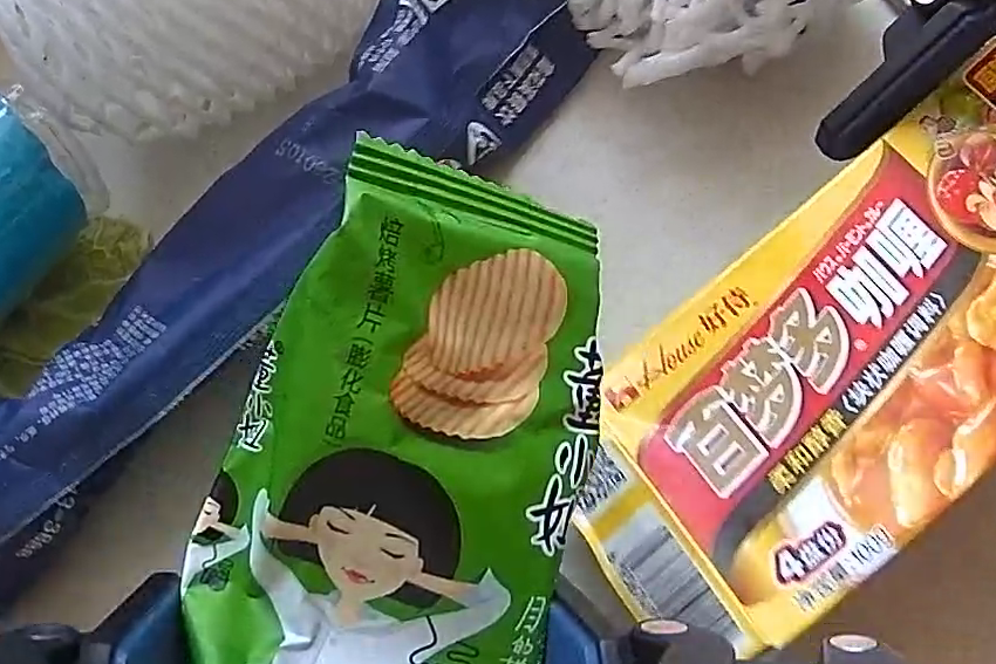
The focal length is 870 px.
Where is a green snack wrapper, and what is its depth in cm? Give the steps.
Pixel: (383, 521)
Edges: (216, 479), (558, 557)
Apparent span = sqrt((558 - 216)**2 + (557 - 479)**2) = 351 px
Physical span ~ 5.2 cm
Depth = focal length * physical span / apparent span = 870 * 5.2 / 351 = 12.9 cm
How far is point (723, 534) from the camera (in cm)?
15.8
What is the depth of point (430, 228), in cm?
11.9
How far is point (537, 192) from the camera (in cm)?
22.2
